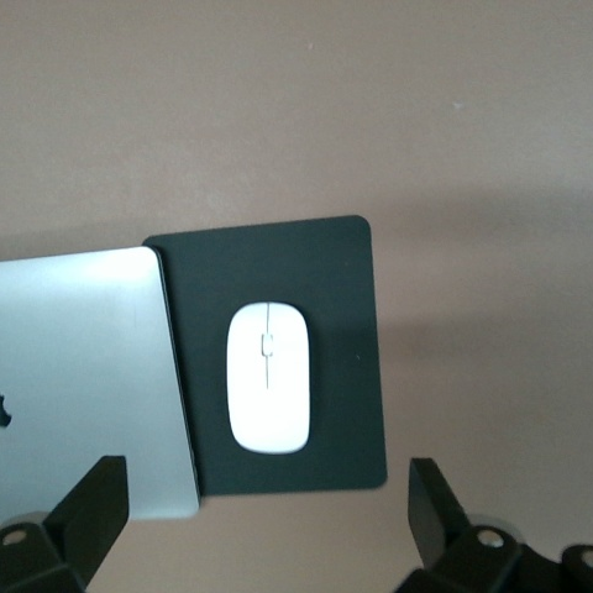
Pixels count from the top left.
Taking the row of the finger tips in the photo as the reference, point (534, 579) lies below it.
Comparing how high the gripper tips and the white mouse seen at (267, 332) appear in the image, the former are lower.
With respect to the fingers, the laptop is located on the left.
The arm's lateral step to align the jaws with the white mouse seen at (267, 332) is 1 cm to the left.
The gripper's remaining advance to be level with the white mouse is 17 cm.
